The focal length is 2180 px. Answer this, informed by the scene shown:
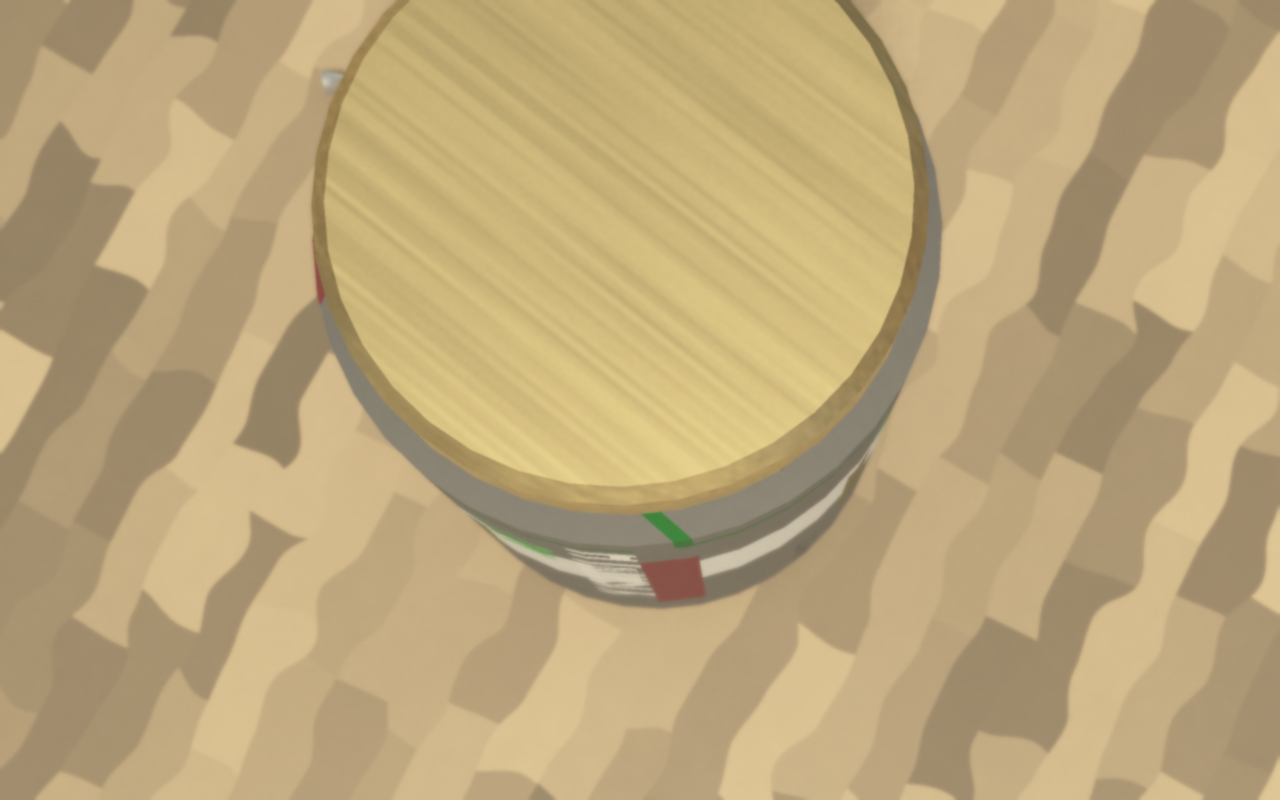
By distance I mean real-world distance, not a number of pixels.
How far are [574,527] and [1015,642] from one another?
5.93 inches

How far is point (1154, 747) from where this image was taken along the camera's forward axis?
399mm

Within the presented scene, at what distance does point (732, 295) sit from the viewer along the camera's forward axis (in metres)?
0.26

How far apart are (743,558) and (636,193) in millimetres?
83

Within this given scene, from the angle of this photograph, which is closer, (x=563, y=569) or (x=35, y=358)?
(x=563, y=569)

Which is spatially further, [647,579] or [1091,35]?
[1091,35]

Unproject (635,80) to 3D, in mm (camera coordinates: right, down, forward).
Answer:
(-1, -39, 267)

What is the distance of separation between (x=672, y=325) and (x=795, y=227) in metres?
0.02

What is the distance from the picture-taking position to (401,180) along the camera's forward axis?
0.874 feet

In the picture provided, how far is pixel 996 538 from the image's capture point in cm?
40.6

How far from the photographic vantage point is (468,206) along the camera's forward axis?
266 millimetres

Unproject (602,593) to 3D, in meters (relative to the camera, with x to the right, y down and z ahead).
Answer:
(-0.006, 0.033, 0.376)

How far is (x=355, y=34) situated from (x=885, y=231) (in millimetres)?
192

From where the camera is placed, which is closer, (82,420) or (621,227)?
(621,227)

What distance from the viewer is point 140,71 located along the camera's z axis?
1.404 ft

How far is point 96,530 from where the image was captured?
41.4 cm

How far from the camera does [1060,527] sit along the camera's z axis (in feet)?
1.33
